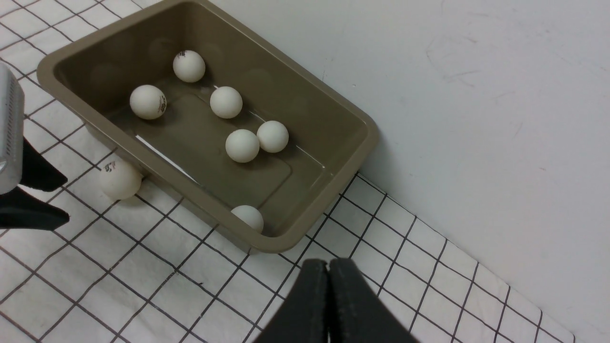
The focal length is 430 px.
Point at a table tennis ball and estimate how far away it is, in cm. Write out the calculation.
Position in the image: (147, 99)
Opposite edges: (148, 85), (148, 119)
Size in pixels = 119 - 85 = 34 px
Physical size ≈ 4.0 cm
Distance = focal length * physical size / size in pixels = 430 * 4.0 / 34 = 50.6 cm
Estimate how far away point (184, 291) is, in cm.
42.3
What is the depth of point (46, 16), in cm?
56.5
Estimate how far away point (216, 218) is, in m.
0.380
